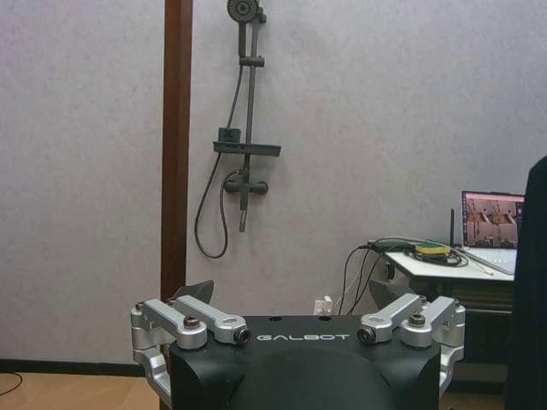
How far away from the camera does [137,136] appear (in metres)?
1.457

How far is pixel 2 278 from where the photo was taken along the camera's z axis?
4.971 feet

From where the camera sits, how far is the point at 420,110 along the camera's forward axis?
1.468 meters

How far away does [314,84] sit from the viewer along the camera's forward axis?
1.448 meters

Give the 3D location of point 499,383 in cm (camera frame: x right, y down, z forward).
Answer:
(105.2, 81.8, 155.9)

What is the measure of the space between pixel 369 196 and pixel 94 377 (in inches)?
59.90

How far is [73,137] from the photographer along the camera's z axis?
4.762ft

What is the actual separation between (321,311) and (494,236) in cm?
77.8

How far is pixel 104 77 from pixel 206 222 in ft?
2.479

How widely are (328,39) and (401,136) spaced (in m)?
0.521

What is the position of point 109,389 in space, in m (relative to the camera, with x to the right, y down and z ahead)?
(-0.733, 0.801, 1.485)

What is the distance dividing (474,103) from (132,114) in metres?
1.493

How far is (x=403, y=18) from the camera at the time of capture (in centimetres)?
142.0

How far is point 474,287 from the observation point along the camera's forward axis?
3.602 ft

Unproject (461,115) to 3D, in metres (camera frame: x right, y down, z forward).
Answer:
(0.827, -0.413, 1.474)

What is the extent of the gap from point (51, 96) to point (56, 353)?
1.168m

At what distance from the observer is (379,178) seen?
1502 mm

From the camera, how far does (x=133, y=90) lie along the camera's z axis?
56.45 inches
